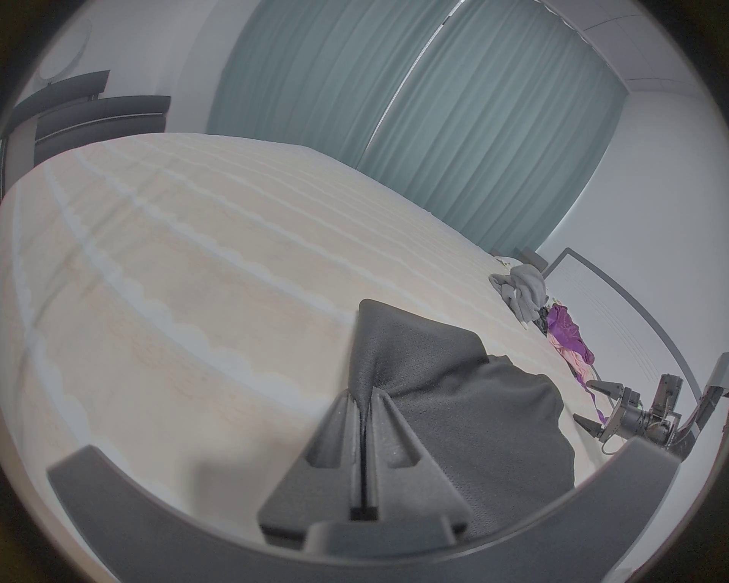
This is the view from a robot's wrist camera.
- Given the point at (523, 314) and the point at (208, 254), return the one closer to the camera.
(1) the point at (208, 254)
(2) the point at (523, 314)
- 1
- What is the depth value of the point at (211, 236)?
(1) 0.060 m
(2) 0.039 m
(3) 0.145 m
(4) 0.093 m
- 3
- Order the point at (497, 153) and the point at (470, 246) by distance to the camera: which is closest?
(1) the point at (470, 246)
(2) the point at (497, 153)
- 1
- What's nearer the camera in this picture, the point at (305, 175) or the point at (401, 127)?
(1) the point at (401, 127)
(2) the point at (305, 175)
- 2
